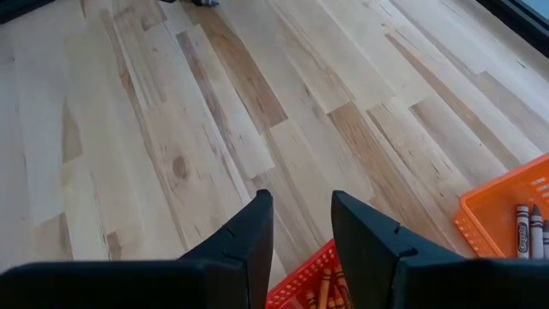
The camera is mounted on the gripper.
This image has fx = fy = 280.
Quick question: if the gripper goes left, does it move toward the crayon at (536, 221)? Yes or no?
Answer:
No.
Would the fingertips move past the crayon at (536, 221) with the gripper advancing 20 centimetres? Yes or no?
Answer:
Yes.
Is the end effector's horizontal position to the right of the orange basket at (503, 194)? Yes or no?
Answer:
No.
